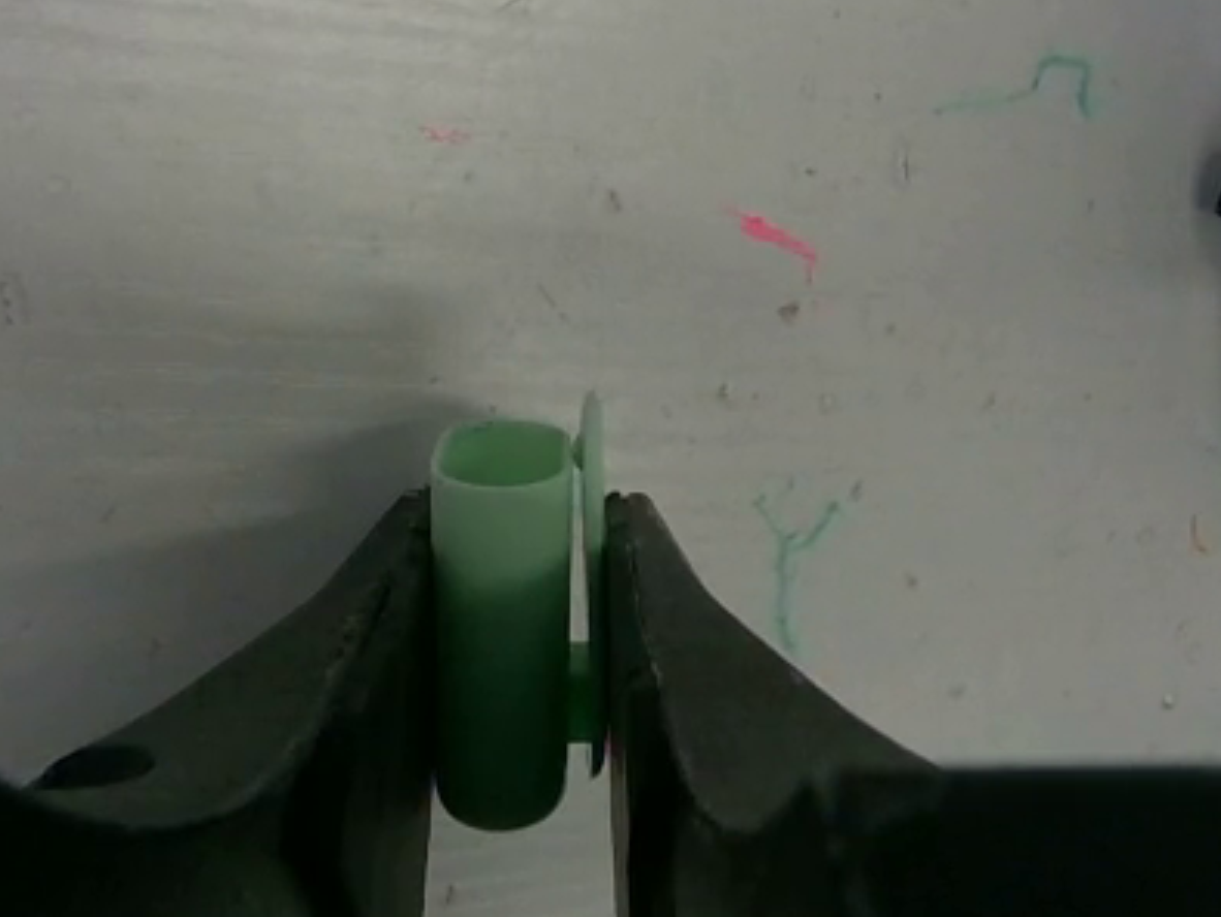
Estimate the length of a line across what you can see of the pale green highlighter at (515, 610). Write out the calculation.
True span: about 4.2 cm
Edge pixels: (515, 422), (515, 828)
Span in the image = 828 - 422 = 406 px
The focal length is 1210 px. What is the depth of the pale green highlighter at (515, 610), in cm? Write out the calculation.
Depth = focal length * true span / span in the image = 1210 * 4.2 / 406 = 12.5 cm
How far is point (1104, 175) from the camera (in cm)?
20.2
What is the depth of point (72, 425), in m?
0.130
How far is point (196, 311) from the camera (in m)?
0.135
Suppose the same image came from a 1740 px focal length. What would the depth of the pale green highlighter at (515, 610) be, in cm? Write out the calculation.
Depth = focal length * true span / span in the image = 1740 * 4.2 / 406 = 18.0 cm
